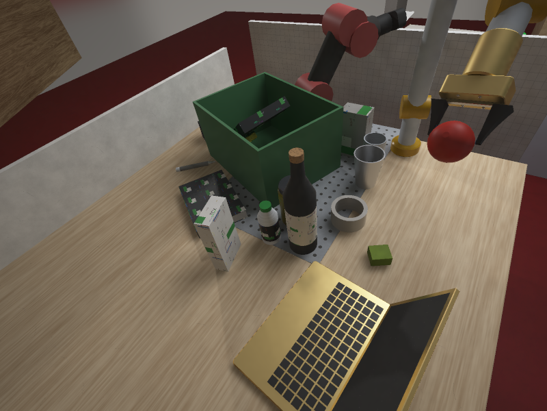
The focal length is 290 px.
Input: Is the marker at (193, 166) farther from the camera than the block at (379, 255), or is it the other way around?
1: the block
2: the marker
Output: 2: the marker
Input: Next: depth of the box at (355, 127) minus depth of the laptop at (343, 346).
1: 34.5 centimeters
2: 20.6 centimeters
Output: 1: 34.5 centimeters
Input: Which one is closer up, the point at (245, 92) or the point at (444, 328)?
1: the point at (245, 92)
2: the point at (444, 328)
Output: 2: the point at (444, 328)
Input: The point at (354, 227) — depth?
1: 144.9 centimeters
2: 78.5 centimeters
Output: 2: 78.5 centimeters
